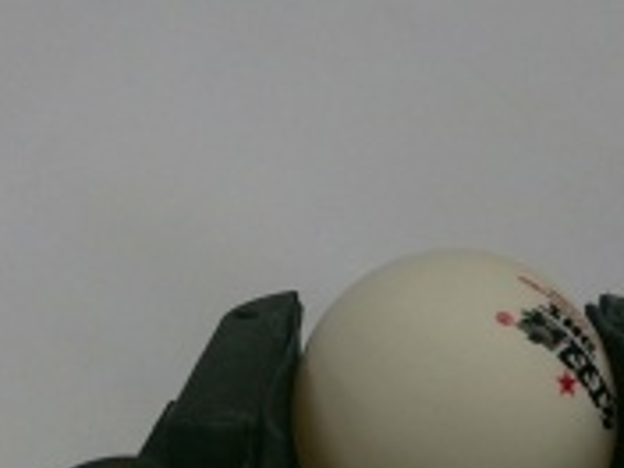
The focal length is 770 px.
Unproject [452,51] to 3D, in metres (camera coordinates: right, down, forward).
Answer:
(0.054, -0.069, 0.299)

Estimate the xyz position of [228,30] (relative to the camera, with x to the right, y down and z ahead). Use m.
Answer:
(-0.029, -0.073, 0.293)

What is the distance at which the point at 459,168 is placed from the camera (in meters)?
0.261

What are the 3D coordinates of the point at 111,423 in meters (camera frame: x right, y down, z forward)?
(-0.050, 0.048, 0.196)

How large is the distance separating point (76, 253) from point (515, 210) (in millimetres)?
137

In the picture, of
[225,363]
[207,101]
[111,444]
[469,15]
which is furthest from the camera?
[469,15]

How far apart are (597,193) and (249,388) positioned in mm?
212

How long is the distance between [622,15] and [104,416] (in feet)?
0.862

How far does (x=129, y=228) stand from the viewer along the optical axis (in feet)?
0.766

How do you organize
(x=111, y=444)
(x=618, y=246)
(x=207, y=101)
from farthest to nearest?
(x=207, y=101) > (x=618, y=246) > (x=111, y=444)

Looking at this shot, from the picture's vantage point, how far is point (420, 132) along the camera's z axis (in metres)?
0.270

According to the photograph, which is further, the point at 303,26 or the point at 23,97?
the point at 303,26

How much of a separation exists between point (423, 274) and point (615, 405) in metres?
0.027

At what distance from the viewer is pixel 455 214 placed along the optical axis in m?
0.249

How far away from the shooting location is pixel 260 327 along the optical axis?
0.307ft

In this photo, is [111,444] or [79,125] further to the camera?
[79,125]

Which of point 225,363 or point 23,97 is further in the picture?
point 23,97

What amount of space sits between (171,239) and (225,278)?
2.1 cm

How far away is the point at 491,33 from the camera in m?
0.307

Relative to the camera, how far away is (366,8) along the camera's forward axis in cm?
30.9

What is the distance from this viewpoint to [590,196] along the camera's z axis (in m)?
0.259

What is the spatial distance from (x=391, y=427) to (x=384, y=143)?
19.3cm

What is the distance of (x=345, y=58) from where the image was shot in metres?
0.290
